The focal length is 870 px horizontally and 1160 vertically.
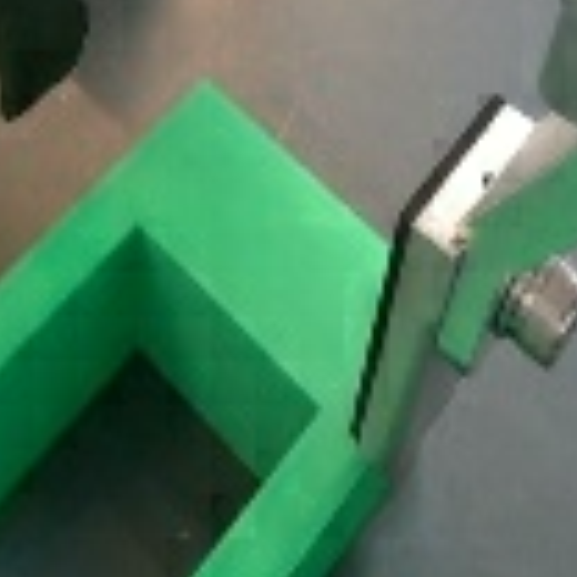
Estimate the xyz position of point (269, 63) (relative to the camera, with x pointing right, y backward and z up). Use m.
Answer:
(-0.005, -0.218, 0.041)

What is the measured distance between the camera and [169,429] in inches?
6.61

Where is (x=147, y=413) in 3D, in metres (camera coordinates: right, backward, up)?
(-0.028, -0.169, -0.019)

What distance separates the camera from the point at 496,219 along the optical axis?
0.115m

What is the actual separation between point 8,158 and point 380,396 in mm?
101

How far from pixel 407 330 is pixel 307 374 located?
2.0 centimetres

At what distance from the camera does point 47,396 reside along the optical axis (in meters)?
0.152

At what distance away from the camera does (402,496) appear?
0.169 meters

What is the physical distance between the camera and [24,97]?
0.172 metres

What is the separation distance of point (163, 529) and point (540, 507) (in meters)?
0.072

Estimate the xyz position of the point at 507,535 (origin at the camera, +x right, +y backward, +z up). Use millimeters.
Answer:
(41, -168, -35)

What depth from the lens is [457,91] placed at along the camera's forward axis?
222mm

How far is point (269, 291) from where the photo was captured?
0.488 ft

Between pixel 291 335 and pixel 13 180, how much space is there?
0.081m

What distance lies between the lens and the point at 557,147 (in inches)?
4.28

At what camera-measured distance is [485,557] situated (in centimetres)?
16.5
